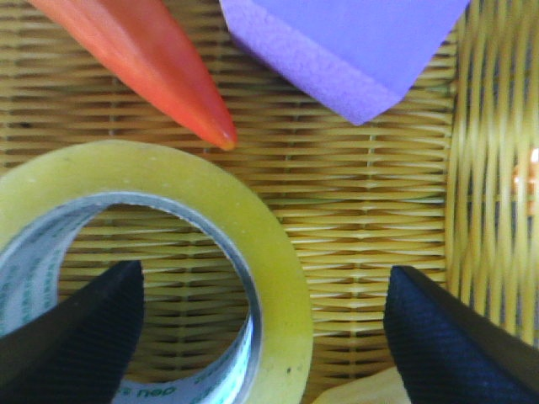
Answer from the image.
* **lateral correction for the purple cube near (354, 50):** right
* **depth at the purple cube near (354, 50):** 110 mm
